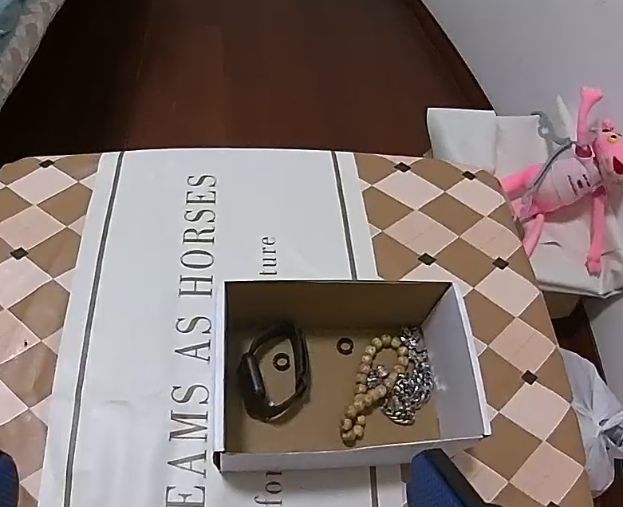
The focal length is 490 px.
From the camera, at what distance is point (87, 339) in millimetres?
358

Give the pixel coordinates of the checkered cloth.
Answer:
(13, 329)

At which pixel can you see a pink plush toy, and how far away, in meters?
(573, 169), 0.813 meters

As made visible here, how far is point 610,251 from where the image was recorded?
2.668 ft

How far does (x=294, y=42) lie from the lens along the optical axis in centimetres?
148.1

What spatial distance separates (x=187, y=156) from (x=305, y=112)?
835 millimetres

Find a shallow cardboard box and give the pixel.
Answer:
(469, 365)

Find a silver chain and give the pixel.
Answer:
[413, 381]

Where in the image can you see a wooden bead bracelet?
(371, 381)

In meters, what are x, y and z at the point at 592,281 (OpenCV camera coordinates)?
(0.536, 0.035, 0.818)

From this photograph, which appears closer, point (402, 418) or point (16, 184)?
point (402, 418)

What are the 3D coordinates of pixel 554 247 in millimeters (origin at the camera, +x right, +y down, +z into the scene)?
(465, -22, 849)

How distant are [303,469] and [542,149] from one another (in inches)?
35.34

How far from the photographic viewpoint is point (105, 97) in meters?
1.22

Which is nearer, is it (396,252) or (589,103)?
(396,252)

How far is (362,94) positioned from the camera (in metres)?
1.36

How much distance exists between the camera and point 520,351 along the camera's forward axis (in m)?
0.42

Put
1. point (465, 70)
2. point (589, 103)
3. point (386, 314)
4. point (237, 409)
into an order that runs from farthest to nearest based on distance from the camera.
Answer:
point (465, 70) > point (589, 103) > point (386, 314) > point (237, 409)

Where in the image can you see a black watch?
(274, 377)

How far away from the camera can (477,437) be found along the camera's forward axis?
291mm

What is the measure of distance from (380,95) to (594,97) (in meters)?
0.69

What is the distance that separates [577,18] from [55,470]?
117.5cm

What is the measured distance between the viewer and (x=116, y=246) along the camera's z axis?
414 mm
